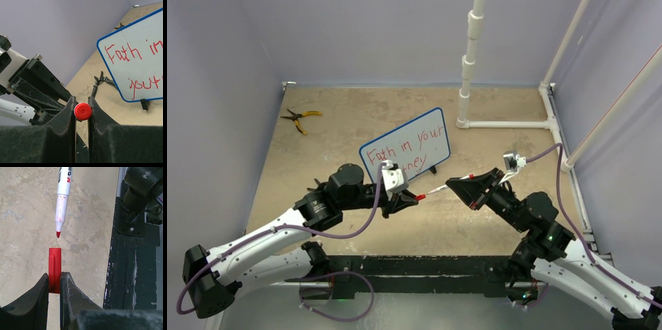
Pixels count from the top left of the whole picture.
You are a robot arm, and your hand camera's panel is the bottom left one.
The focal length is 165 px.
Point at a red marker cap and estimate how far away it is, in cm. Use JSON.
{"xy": [55, 266], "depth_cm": 13.7}
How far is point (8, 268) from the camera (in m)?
0.37
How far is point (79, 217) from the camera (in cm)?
44.6
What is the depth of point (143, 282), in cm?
36.7
